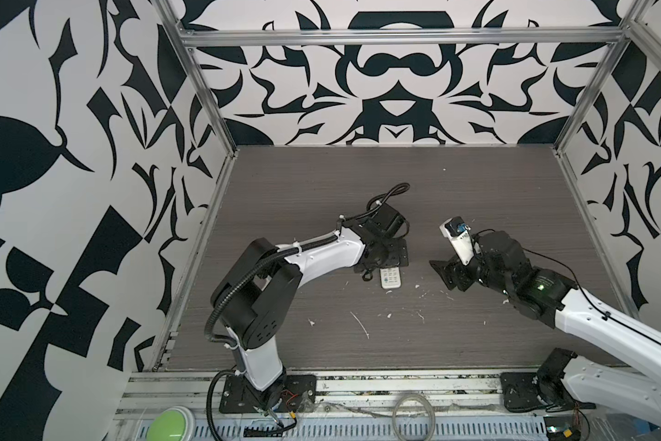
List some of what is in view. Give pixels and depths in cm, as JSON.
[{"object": "green push button", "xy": [172, 428], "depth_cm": 70.9}, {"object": "white slotted cable duct", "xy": [307, 431], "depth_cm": 71.3}]
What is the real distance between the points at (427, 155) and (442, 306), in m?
0.55
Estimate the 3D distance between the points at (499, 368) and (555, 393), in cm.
15.0
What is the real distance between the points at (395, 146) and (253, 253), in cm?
82.7
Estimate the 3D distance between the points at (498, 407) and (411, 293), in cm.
30.2
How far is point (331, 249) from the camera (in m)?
0.58
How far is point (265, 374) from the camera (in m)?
0.61
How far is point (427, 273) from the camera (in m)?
0.93
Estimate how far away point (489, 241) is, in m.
0.61
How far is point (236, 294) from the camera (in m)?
0.48
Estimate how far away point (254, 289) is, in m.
0.50
